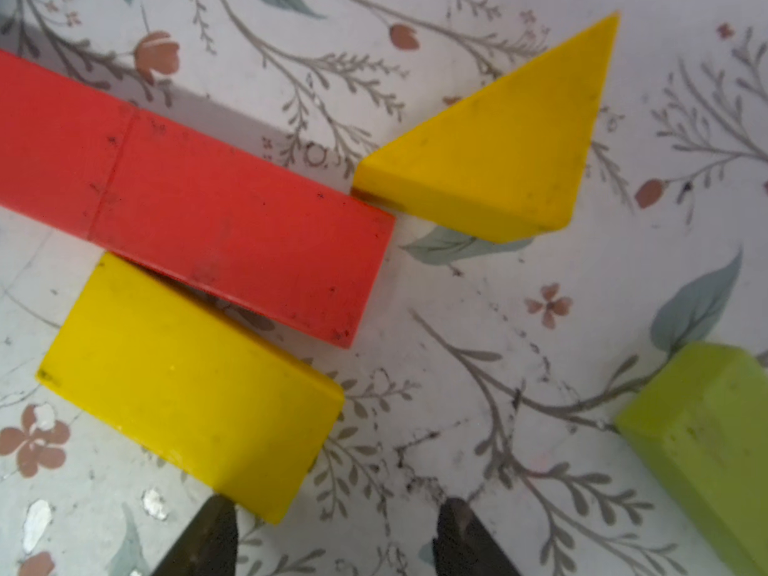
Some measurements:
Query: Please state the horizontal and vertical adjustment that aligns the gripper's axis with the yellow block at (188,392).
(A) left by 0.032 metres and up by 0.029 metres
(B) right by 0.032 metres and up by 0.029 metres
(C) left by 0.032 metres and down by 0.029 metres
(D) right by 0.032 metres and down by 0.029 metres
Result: A
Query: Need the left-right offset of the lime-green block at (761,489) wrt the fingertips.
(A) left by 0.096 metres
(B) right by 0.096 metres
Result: B
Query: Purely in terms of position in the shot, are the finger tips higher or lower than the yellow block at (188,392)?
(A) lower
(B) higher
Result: A
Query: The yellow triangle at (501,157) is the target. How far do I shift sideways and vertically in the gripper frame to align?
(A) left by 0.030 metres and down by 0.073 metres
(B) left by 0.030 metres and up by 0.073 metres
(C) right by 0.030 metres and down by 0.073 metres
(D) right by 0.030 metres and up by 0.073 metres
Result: D
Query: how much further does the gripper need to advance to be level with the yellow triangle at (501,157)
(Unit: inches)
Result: 0.7 inches
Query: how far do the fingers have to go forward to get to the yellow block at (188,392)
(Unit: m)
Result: 0.008 metres
